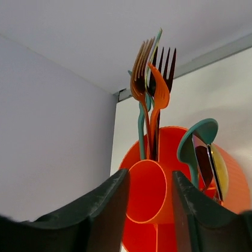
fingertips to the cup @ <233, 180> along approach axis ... 4 cm
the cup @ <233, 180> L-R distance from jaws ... right: 8 cm
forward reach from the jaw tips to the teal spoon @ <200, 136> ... 4 cm
